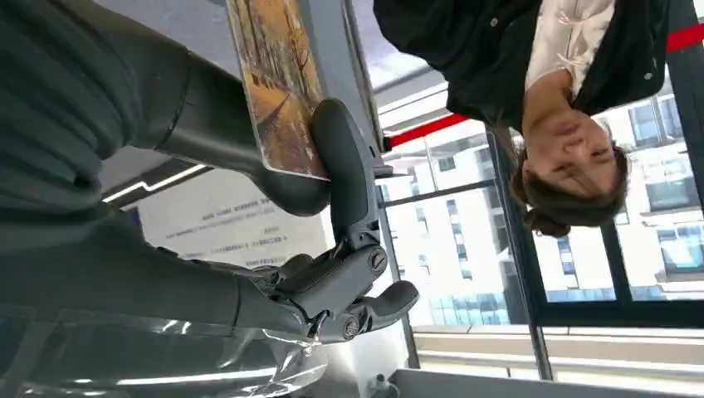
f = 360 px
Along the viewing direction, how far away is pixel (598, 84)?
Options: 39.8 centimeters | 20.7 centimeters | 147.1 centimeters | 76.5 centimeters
76.5 centimeters
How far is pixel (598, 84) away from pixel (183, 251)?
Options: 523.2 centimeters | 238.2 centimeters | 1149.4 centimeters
523.2 centimeters
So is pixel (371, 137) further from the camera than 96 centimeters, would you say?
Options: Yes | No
Yes
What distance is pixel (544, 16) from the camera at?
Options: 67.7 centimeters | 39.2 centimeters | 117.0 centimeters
67.7 centimeters
